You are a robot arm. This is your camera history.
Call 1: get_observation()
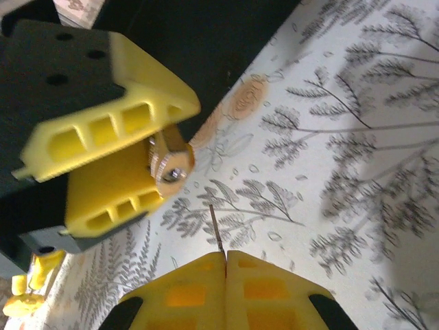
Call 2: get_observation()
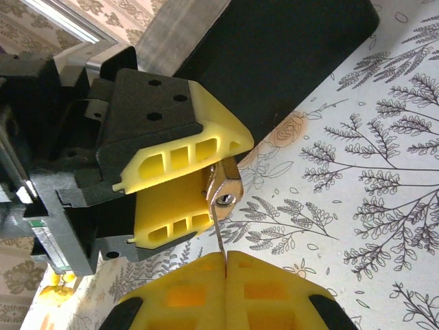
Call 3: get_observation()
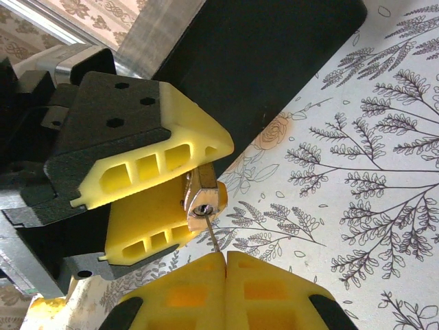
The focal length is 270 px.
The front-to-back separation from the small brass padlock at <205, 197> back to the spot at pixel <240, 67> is 0.050 m.
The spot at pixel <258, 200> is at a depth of 0.173 m.
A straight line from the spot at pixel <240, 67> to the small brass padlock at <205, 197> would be 0.088 m long.
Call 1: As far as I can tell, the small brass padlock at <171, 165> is 0.102 m from the camera.
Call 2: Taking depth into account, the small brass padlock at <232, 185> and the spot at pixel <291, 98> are 0.099 m apart.
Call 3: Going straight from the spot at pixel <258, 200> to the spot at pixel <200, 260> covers 0.094 m.
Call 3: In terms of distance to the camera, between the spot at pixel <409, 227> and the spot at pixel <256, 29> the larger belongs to the spot at pixel <256, 29>.
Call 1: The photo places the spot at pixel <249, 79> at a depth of 0.165 m.
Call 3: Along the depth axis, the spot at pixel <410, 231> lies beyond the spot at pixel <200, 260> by 0.021 m.
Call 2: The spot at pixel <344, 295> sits 0.122 m from the camera.
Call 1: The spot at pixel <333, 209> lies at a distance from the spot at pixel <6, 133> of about 0.104 m.
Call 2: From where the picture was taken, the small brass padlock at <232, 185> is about 0.117 m away.
